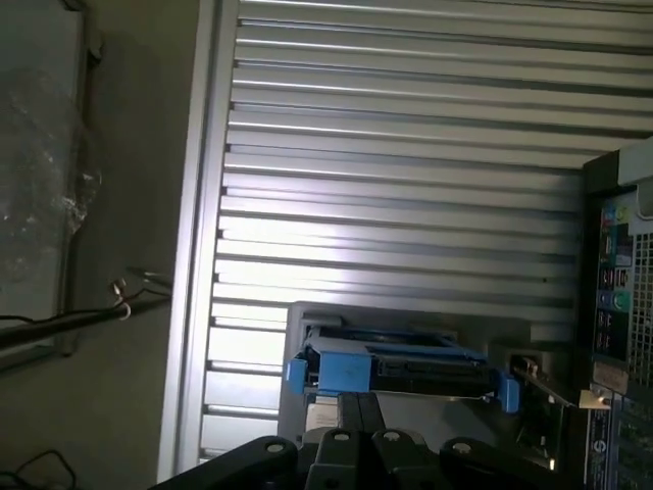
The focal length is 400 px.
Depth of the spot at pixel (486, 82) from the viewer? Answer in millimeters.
368 mm
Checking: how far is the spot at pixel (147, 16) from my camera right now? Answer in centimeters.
123.5 cm
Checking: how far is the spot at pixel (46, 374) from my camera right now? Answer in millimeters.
1209 mm
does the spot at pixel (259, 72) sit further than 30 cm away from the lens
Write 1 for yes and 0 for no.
1
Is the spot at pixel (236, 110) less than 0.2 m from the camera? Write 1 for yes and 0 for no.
0
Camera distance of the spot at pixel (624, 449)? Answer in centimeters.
31.3 cm
